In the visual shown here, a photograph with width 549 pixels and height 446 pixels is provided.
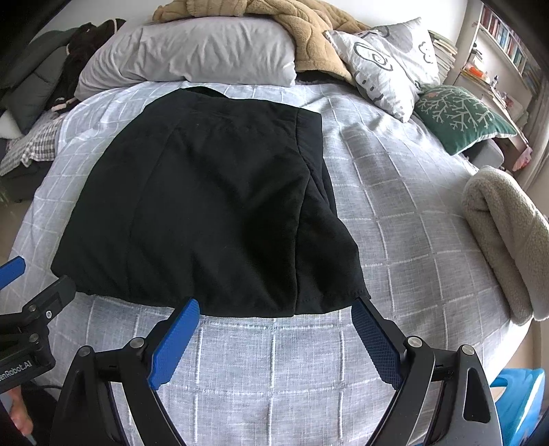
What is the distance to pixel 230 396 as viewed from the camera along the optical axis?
14.9 centimetres

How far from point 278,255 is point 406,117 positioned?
0.60 meters

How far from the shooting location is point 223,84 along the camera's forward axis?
42.7 cm

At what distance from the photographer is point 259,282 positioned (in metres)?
0.14

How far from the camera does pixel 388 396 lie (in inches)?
6.32

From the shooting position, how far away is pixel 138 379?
0.05 m

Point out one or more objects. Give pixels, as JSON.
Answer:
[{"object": "green cushion", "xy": [460, 117]}, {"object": "rolled cream fleece", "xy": [508, 237]}, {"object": "tan blanket", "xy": [309, 45]}]

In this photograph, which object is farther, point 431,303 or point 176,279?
point 431,303

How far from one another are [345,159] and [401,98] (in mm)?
373

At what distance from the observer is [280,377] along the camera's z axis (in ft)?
0.55

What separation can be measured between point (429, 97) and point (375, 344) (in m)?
0.86

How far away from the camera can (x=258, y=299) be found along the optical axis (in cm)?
14.0

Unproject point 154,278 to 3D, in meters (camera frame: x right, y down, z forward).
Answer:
(-0.091, 0.032, 0.138)

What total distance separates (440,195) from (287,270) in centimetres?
34.6

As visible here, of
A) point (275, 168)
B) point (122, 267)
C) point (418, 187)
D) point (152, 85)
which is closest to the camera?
point (122, 267)

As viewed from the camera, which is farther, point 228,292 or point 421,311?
point 421,311

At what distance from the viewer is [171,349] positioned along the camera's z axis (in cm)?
7.3

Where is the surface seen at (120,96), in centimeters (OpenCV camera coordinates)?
(-41.0, -37.0, 34.8)
